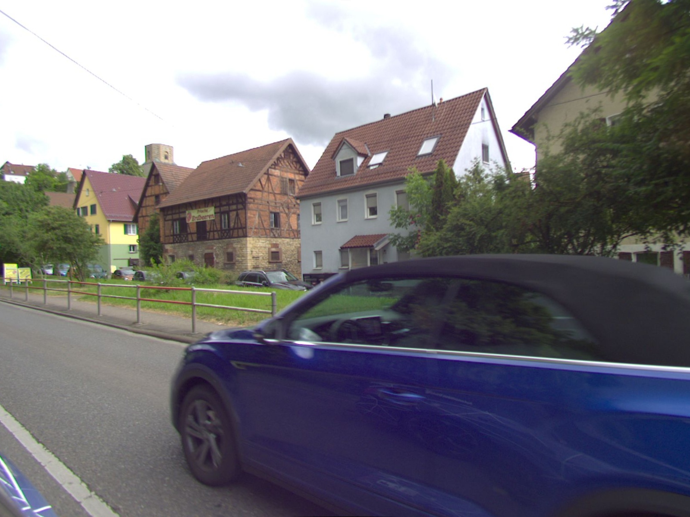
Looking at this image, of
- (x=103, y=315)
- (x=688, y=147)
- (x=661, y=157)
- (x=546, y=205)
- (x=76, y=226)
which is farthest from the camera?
(x=76, y=226)

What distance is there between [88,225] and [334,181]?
1392 centimetres

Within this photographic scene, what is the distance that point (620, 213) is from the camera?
677cm

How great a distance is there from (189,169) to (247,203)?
60.7ft

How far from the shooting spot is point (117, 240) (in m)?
57.6

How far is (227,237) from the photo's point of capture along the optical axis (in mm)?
33650

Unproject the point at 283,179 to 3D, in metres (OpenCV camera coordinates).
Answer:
(-5.04, -6.32, 35.42)

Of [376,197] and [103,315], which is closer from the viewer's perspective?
[103,315]

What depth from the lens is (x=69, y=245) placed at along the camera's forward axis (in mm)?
22684

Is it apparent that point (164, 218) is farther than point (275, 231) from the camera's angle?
Yes

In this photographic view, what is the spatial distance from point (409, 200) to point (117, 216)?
50.5 meters

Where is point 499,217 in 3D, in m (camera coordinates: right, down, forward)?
(3.06, -0.78, 8.48)

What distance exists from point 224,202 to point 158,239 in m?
10.2

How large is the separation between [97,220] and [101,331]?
2193 inches

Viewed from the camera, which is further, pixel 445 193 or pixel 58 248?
pixel 58 248

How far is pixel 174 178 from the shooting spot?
1745 inches

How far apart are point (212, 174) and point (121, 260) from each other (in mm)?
27568

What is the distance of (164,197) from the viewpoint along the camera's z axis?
4294 centimetres

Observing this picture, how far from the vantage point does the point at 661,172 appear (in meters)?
5.40

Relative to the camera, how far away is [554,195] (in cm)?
610

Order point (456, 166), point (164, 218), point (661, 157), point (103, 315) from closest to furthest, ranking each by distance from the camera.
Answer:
point (661, 157) → point (103, 315) → point (456, 166) → point (164, 218)

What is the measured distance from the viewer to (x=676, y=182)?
205 inches

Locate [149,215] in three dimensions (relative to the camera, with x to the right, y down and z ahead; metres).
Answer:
(-18.61, -4.00, 41.19)
